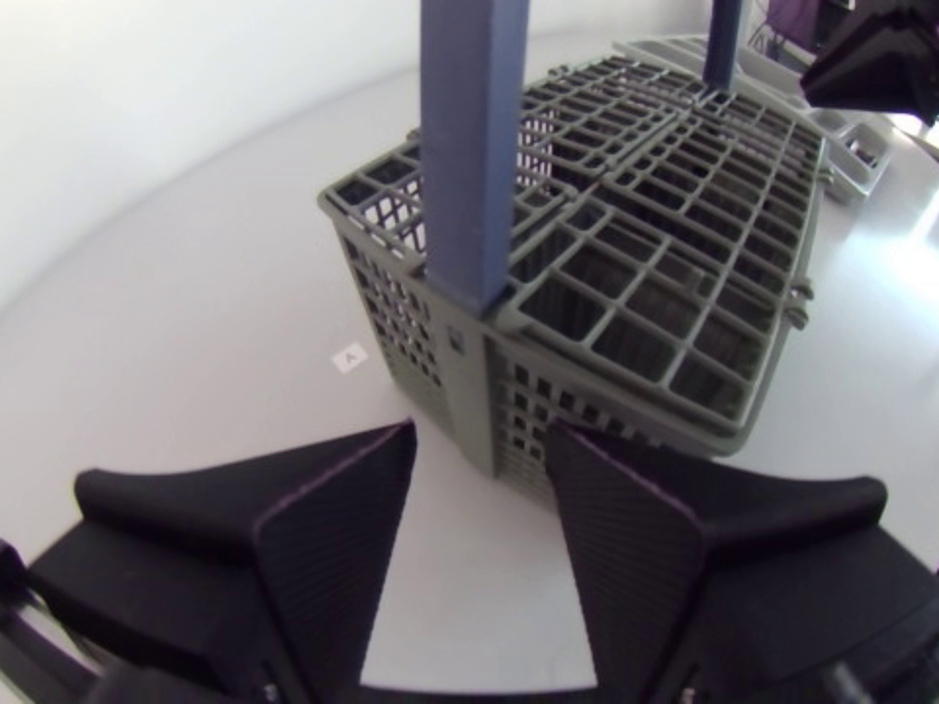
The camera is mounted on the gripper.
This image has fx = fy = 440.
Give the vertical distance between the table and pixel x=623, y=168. ~12.2 centimetres
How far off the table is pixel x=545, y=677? ~0.0 centimetres
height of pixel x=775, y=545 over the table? ~15.1 centimetres
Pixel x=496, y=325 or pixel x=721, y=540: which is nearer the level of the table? pixel x=496, y=325
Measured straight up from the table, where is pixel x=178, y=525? ~15.7 centimetres
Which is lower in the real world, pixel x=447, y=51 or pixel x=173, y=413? pixel x=173, y=413
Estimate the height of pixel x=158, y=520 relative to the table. ~15.7 centimetres
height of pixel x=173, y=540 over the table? ~15.5 centimetres
